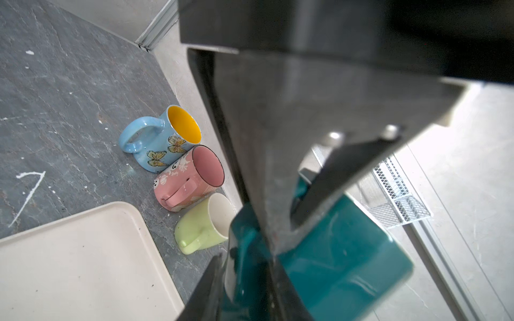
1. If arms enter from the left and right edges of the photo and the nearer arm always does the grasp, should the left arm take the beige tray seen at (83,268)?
Yes
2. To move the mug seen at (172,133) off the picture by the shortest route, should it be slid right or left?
Left
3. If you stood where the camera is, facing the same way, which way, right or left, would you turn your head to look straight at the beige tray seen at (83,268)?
Left
